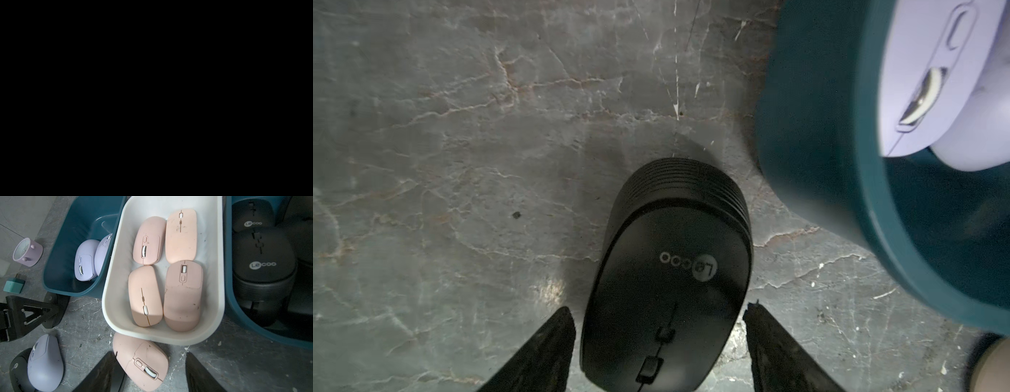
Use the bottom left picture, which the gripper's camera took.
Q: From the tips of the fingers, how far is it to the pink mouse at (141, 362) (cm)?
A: around 7.7cm
